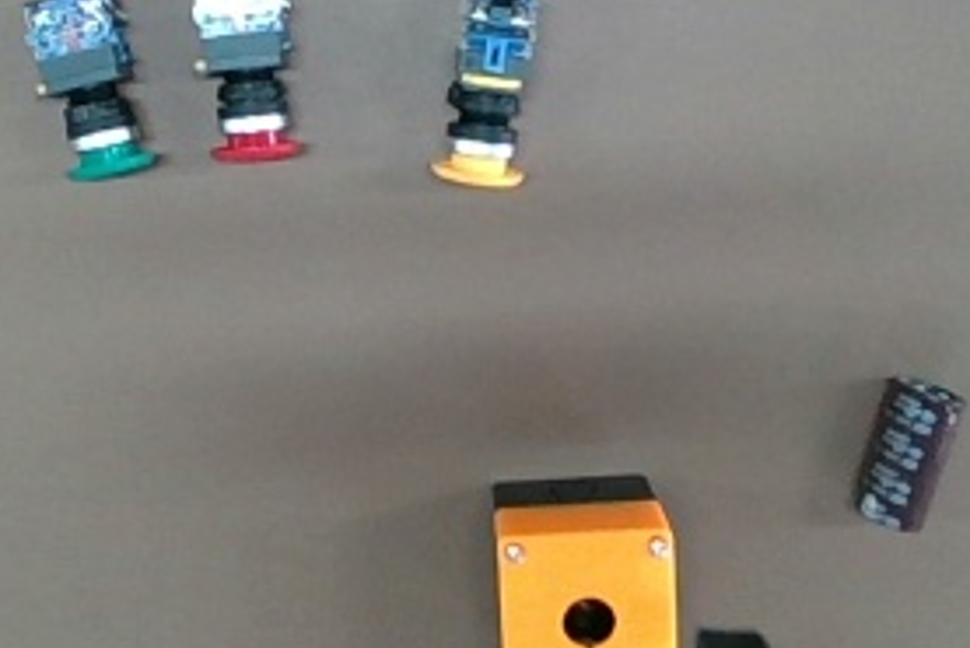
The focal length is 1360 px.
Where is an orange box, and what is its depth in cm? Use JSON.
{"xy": [586, 548], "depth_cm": 55.5}
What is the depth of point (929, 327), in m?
0.600
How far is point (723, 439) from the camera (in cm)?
61.0
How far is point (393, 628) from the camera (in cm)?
62.8
